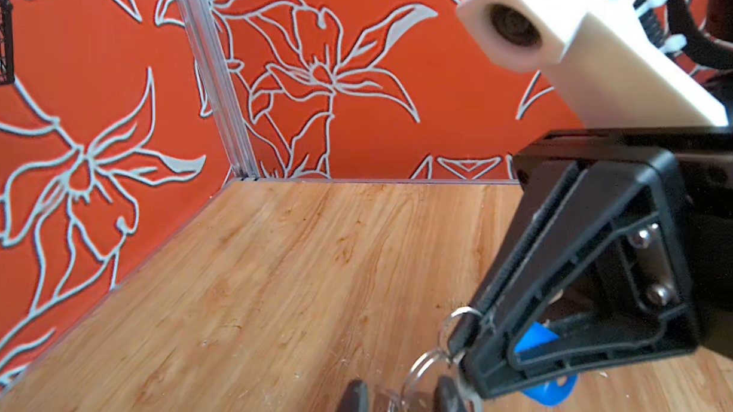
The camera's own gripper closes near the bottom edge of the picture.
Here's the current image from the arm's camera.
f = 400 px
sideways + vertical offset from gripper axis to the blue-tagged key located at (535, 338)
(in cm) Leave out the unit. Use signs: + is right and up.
(4.8, -2.1)

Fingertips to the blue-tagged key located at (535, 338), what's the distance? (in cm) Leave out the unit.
6.3

